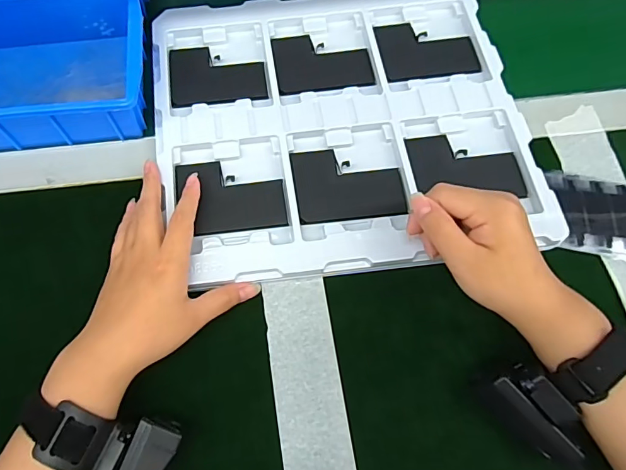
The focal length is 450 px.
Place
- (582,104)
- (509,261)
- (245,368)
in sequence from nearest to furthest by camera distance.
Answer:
(509,261) → (245,368) → (582,104)

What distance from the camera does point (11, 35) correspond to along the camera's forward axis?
16.22 inches

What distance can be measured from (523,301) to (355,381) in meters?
0.132

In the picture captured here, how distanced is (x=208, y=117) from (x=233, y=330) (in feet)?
0.619

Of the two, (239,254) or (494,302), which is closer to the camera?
(494,302)

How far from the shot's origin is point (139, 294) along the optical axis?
30.8 centimetres

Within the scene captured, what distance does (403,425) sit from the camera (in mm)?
354

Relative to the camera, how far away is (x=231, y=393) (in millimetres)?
341

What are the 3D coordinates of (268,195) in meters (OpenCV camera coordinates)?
(-0.040, -0.035, 0.386)

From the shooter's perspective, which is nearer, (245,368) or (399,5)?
(245,368)

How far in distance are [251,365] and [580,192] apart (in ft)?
1.030

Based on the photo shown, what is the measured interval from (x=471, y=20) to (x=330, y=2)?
0.140 meters

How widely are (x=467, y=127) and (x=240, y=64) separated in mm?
217

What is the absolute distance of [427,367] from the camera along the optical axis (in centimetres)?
36.9

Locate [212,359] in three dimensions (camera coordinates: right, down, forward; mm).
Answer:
(-79, 94, 342)

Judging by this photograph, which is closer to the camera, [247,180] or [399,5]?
[247,180]

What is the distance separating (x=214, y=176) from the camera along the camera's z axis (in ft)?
1.255

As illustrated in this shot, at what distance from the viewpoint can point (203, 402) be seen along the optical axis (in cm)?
33.7

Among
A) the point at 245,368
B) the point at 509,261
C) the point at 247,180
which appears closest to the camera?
the point at 509,261

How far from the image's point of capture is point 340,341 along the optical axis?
0.368m

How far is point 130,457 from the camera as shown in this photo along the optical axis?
289 millimetres

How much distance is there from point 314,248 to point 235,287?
7.0 centimetres

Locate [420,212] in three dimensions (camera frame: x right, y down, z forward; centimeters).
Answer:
(7.2, -1.6, 33.0)
